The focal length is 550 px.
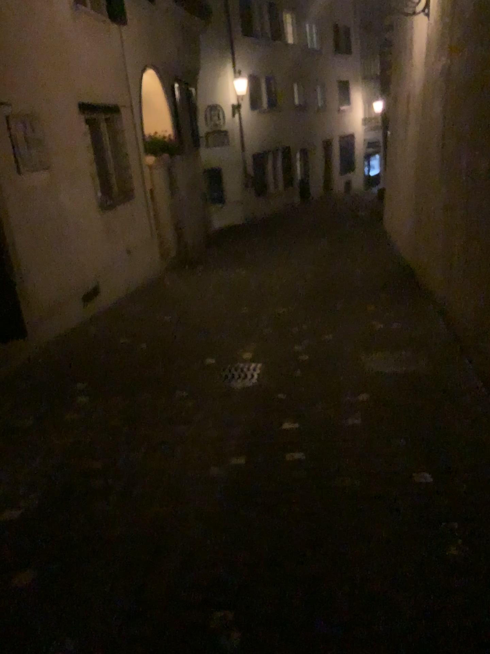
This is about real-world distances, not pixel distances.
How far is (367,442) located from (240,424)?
0.87 metres

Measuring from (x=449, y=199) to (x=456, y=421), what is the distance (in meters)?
2.30

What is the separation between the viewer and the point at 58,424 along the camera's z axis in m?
3.75

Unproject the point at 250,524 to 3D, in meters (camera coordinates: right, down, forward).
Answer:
(0.03, 0.93, 2.49)

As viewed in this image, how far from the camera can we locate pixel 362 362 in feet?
15.0

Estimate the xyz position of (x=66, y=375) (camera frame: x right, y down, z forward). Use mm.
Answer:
(-1545, 484, 4758)

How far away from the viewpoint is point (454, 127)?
14.9 ft

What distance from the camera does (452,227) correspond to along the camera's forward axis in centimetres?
476

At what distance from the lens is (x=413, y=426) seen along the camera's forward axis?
3279mm

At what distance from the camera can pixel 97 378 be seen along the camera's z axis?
4.64m

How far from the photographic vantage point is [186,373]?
15.3 ft

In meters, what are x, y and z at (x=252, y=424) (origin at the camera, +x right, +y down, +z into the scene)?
(0.06, 0.68, 3.59)

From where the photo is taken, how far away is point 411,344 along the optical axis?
4895 mm

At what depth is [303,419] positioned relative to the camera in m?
3.58
